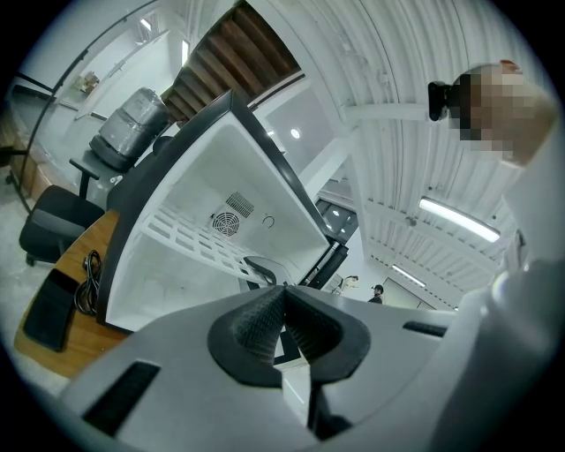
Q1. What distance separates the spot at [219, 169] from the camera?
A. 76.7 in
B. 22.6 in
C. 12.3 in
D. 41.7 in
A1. C

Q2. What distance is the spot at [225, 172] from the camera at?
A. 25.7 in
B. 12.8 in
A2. B

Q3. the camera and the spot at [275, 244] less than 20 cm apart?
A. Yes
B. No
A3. B

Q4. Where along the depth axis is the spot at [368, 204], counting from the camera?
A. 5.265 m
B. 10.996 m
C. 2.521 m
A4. C

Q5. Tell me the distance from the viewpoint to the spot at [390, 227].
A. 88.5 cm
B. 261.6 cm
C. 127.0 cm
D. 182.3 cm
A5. B

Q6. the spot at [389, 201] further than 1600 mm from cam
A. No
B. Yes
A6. B

